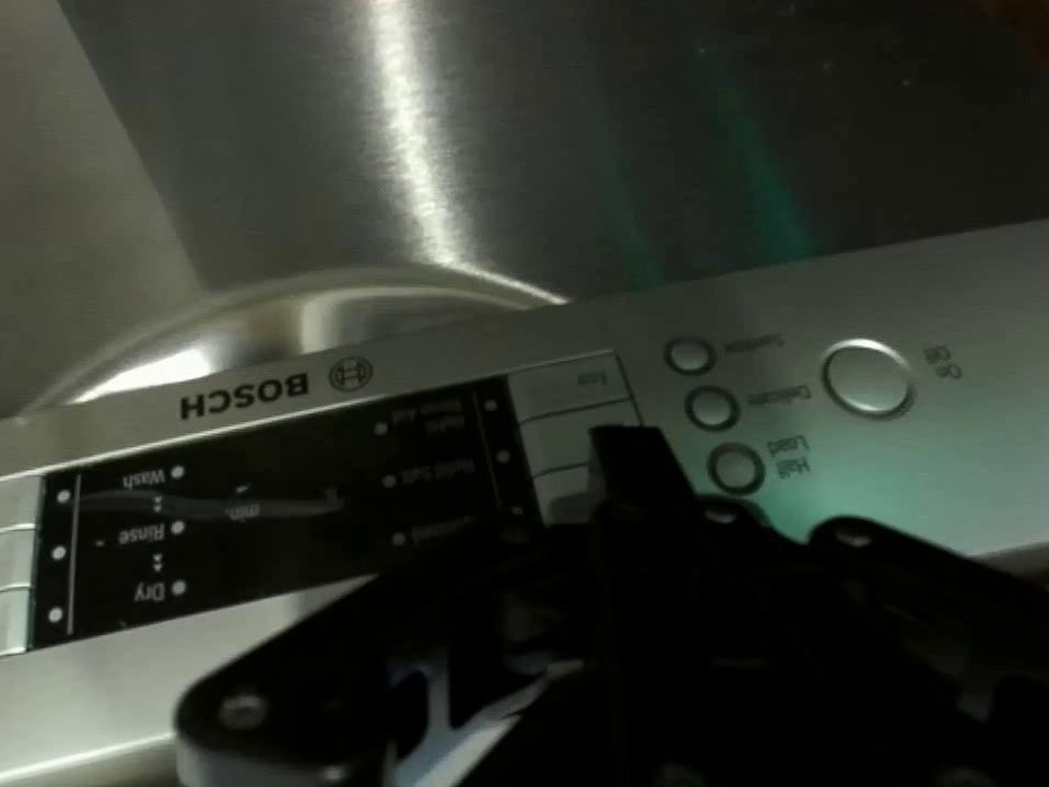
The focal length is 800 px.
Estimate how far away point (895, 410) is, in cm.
19.9
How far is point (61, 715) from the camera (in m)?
0.173
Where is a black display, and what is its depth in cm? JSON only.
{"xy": [261, 512], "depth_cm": 19.4}
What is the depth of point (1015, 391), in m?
0.200
